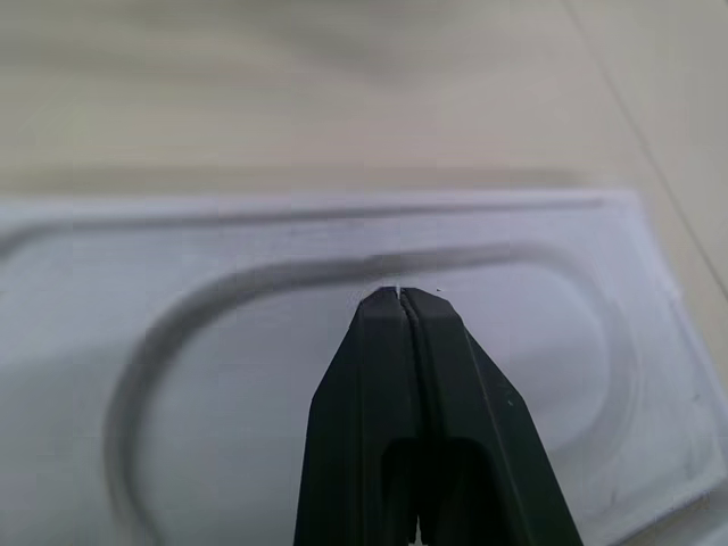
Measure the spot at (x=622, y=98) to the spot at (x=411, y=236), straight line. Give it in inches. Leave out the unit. 7.8
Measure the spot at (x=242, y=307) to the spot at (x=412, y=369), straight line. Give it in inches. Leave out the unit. 1.7
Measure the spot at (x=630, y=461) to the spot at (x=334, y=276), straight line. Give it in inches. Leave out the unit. 3.7
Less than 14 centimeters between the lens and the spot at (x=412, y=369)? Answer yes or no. Yes.
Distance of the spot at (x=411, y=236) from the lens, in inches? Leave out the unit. 4.6
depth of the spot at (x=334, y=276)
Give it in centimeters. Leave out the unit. 10.5
